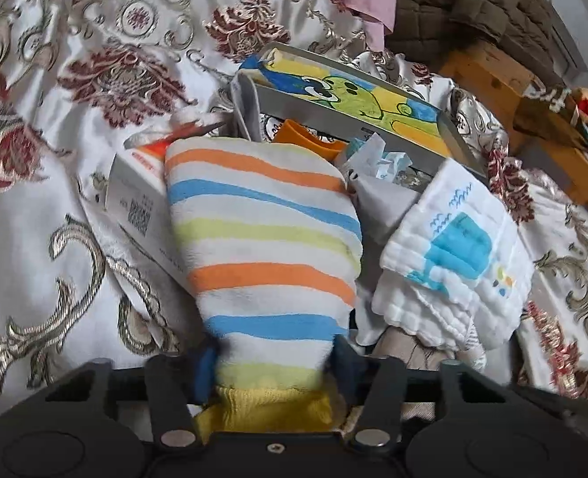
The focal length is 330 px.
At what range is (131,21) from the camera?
1.193 ft

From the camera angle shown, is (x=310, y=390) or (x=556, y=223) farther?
(x=556, y=223)

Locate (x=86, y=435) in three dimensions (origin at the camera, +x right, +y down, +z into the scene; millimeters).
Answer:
(-42, 39, 48)

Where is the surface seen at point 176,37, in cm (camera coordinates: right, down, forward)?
(-17.2, -31.2, 41.5)

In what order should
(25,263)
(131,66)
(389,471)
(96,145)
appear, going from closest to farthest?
(389,471) < (25,263) < (96,145) < (131,66)

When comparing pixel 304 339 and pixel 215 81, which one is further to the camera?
pixel 215 81

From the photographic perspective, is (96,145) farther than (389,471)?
Yes

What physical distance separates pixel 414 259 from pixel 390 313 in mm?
38

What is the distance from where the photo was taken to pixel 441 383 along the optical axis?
8.1cm

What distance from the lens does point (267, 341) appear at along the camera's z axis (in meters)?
0.12

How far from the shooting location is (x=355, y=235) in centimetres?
18.7

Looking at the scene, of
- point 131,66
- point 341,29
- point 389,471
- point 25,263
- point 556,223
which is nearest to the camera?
point 389,471

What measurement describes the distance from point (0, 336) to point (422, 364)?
0.754 feet

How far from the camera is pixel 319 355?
12.8 cm

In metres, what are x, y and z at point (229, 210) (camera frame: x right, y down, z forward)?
(-0.030, -0.014, 0.153)

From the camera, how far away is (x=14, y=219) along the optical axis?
0.372 feet

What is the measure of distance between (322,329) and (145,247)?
11.6 cm

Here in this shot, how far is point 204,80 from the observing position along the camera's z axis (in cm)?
38.7

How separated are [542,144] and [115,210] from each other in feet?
2.36

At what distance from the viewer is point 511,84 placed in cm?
58.2

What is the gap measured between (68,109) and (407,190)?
0.954 ft

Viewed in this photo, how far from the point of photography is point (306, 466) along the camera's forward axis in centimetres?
5.0

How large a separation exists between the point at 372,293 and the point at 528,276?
13.0 centimetres
